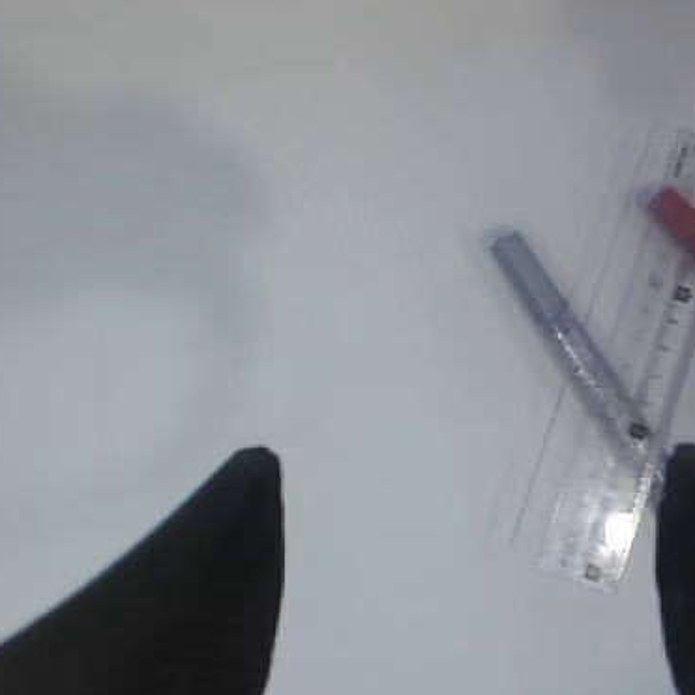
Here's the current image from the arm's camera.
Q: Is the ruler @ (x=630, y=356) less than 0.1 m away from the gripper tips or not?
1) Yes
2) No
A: 2
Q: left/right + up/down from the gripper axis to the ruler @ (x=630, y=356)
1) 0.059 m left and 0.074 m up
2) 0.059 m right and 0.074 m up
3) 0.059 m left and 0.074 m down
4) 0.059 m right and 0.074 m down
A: 4
